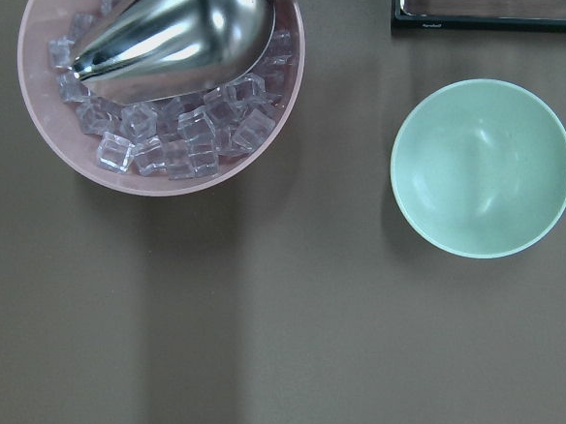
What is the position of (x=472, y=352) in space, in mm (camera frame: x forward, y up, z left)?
(395, -123, -165)

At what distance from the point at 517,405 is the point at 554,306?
0.092m

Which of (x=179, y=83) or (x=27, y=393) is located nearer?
(x=179, y=83)

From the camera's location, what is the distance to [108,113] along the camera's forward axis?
13.69 inches

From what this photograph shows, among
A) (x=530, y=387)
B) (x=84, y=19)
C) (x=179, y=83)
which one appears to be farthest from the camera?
(x=530, y=387)

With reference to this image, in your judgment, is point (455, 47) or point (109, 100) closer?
point (109, 100)

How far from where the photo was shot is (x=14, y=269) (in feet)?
1.328

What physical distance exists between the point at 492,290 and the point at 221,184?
25.6cm

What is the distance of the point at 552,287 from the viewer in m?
0.393

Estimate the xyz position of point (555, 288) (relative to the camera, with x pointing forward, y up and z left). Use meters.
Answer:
(0.393, -0.067, -0.237)

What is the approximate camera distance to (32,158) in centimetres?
40.5

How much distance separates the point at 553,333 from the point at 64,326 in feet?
1.418

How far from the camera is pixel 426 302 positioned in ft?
1.299

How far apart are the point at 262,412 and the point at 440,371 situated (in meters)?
0.160

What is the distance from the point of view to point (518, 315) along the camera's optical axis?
394mm

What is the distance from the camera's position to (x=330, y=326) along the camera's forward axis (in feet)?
1.306

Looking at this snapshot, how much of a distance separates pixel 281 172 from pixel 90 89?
0.550 feet

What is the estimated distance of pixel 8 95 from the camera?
1.329ft

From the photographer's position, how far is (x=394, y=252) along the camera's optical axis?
39.7 centimetres

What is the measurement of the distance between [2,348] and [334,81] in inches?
15.18

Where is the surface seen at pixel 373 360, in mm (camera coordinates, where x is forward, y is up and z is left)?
(397, -130, -79)

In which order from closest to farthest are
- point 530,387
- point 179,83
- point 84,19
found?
1. point 179,83
2. point 84,19
3. point 530,387

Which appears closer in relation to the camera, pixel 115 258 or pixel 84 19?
pixel 84 19
